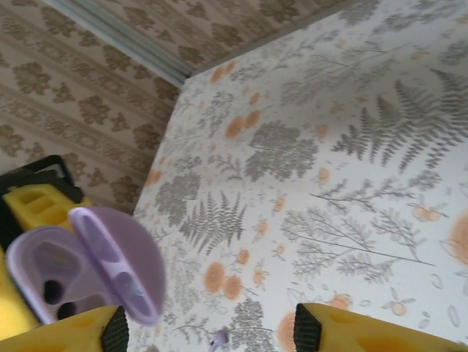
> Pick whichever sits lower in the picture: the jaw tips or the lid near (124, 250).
The jaw tips are lower in the picture.
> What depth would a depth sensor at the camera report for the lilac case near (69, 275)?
Estimated at 4.3 inches.
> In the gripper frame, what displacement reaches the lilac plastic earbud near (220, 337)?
Go 0.6 inches right, 9.2 inches down and 7.8 inches forward.
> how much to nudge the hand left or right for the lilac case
Something like 1.9 inches left.
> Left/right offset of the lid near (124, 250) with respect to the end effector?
1.1 inches left.
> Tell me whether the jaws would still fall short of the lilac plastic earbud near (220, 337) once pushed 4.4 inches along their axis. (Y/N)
Y
